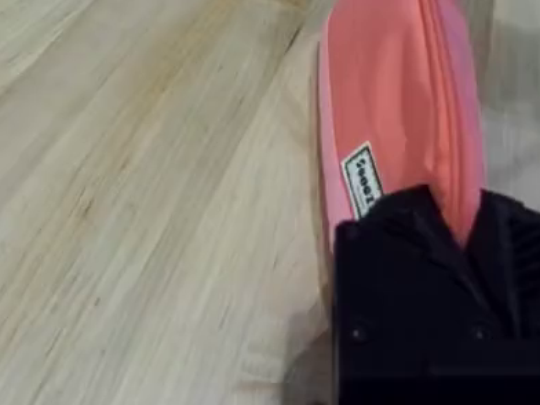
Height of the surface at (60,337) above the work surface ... 0.0 cm
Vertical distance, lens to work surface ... 23.2 cm
